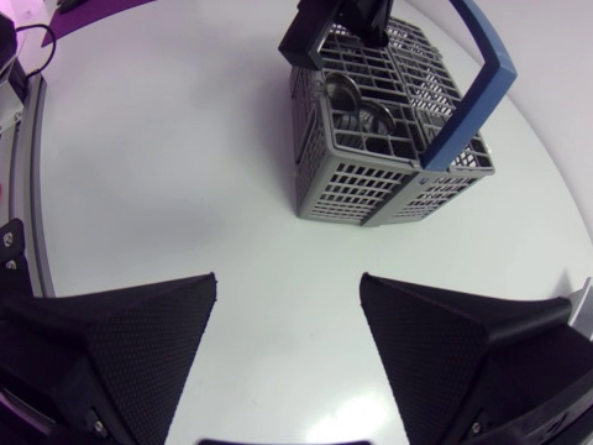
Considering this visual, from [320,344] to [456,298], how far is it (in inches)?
7.53

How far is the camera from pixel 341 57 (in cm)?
19.8

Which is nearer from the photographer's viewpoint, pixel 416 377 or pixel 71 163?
pixel 416 377

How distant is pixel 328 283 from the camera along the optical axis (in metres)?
0.254

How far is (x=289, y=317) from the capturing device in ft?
0.778

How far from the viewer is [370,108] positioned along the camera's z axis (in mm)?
163

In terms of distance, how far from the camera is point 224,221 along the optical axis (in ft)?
0.843

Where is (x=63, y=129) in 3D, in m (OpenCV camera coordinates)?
(-0.303, -0.117, 0.256)

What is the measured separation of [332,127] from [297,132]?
121 mm

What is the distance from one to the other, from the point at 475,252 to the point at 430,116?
199 millimetres

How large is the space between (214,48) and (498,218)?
48.2 cm

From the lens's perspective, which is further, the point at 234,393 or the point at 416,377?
the point at 234,393

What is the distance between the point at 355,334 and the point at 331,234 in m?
0.099

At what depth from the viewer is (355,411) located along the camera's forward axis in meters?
0.213

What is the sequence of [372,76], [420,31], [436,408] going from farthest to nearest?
[420,31] > [372,76] > [436,408]

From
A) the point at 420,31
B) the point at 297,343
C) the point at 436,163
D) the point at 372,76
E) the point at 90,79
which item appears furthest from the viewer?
the point at 90,79

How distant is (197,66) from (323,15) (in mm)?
274

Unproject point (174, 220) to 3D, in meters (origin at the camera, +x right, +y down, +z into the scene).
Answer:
(-0.115, -0.001, 0.248)

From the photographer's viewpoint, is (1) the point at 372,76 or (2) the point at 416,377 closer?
(2) the point at 416,377

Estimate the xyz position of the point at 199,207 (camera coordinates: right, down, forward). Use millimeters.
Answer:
(-93, -14, 258)

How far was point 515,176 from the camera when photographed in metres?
0.372

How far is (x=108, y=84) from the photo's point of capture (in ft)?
0.957

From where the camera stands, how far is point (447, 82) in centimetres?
21.9
